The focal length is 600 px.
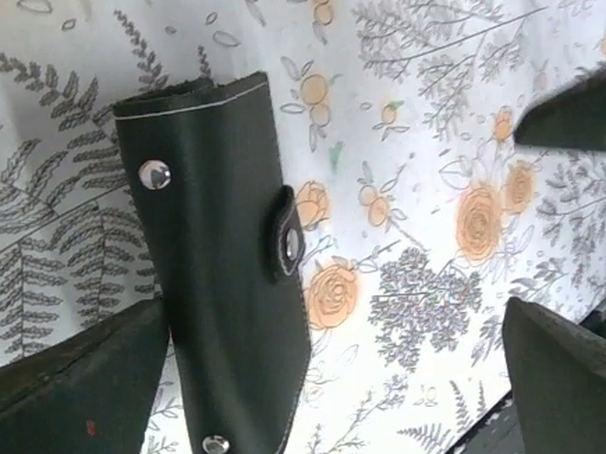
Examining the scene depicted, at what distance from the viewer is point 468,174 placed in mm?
299

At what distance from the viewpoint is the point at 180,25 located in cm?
19.4

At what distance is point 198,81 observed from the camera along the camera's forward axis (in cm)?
19.7

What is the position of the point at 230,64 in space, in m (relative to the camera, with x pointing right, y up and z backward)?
(-0.024, 0.055, -0.207)

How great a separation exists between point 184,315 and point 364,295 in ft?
0.408

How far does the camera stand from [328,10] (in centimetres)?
23.3

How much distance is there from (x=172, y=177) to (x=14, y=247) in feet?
0.199

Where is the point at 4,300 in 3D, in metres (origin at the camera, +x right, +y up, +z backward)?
(-0.081, -0.020, -0.169)

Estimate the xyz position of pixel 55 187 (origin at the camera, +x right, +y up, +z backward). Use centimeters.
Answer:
(-7.0, 1.1, -17.5)

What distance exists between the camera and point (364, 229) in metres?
0.256

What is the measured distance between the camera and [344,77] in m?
0.240

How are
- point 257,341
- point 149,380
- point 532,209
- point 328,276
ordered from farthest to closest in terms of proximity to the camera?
point 532,209 > point 328,276 > point 257,341 > point 149,380

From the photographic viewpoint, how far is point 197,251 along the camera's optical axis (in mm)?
144

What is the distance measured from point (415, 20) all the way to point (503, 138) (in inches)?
3.56

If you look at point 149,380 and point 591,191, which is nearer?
point 149,380

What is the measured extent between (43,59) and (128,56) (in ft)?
0.080

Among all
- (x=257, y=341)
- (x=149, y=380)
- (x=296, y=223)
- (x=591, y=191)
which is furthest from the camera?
(x=591, y=191)

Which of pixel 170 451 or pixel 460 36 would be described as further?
pixel 460 36

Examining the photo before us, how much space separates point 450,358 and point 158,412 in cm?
16.2

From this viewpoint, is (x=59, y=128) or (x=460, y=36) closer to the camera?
(x=59, y=128)

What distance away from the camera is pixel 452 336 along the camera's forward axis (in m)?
0.303

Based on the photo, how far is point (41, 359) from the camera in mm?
102

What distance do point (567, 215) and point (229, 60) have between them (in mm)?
261
